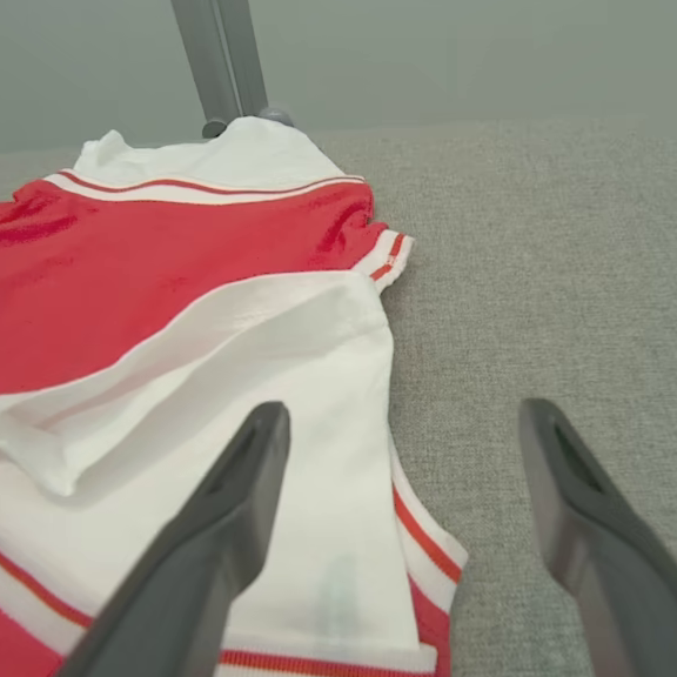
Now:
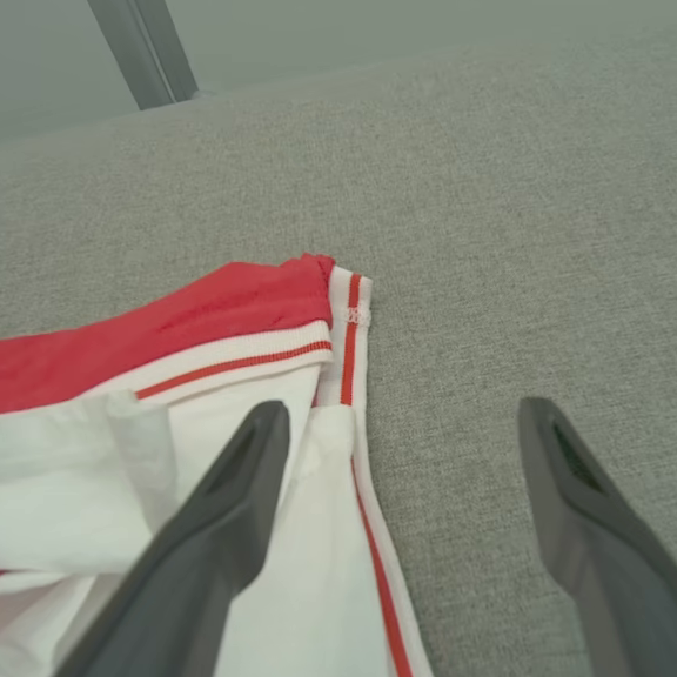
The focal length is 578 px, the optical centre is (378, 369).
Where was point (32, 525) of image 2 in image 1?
out of view
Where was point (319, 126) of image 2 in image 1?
[422, 196]
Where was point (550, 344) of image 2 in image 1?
out of view
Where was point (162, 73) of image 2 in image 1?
[234, 83]
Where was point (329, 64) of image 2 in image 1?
[405, 98]
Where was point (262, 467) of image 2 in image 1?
on the gripper
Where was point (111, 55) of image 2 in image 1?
[184, 58]
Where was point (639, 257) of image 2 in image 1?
out of view
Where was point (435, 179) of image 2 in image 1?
[555, 287]
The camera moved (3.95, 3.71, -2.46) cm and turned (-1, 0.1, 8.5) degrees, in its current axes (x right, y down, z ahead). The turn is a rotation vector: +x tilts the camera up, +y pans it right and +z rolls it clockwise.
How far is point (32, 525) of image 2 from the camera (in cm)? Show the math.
In image 1: out of view, so can't triangulate
Depth by eye ≈ 14.4 cm
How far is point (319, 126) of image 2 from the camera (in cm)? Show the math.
In image 1: (422, 196)
Lens distortion: small
Corrected for the turn = (422, 196) rotated by (1, -0.1, -8.5) degrees = (394, 180)
Disparity in x = 394 - 319 = 75 px
Pixels from centre = 394 - 378 = 16 px
Depth = (focal length × move right - pixels from centre × move ahead) / disparity = (578 × 3.95 - 16 × (-2.46)) / 75 = (2283.1 - (-39.36)) / 75 = 2322.46 / 75 = 31.0 cm
